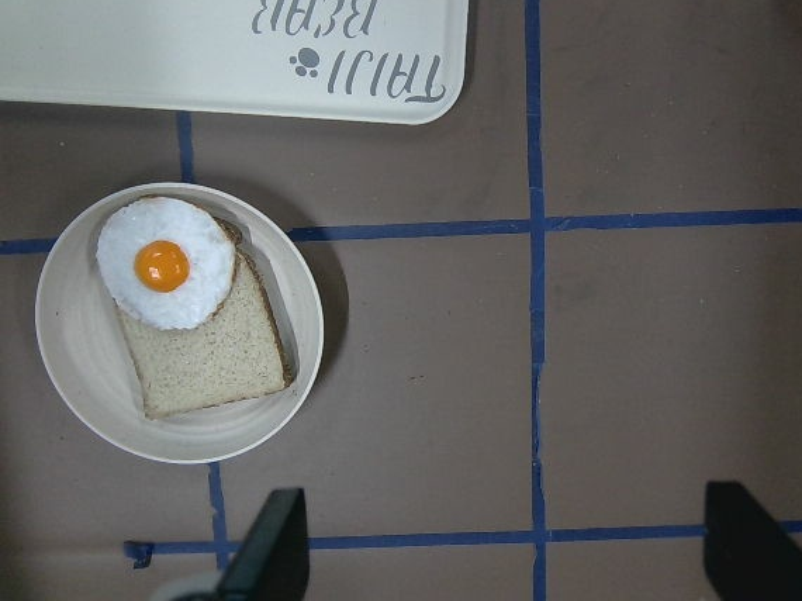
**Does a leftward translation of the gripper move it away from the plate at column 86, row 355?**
Nope.

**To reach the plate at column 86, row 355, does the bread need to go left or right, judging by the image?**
Left.

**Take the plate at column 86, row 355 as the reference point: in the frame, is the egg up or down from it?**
Up.

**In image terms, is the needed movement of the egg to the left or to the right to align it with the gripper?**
Right.

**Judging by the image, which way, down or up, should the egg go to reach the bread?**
Down.

